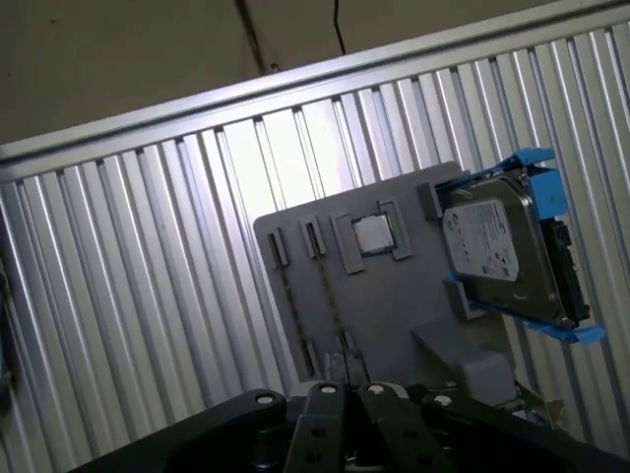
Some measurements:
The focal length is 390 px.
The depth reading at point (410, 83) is 38 cm.
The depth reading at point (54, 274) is 37 cm.
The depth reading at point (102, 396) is 38 cm.
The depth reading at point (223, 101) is 37 cm.
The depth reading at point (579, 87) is 38 cm.
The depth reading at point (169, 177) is 37 cm.
